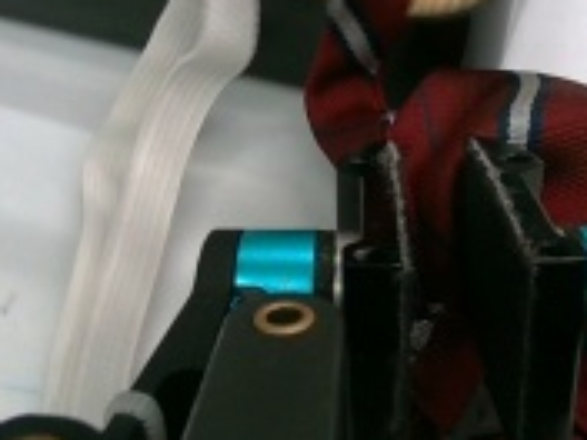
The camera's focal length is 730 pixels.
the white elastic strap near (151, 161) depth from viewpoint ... 15.3cm
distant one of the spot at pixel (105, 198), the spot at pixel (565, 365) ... the spot at pixel (105, 198)
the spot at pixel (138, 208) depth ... 14.8cm
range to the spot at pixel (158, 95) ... 15.5cm
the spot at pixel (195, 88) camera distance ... 15.1cm
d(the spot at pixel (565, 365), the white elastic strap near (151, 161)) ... 9.9cm
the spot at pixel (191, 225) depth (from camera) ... 14.4cm
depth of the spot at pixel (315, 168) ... 14.8cm
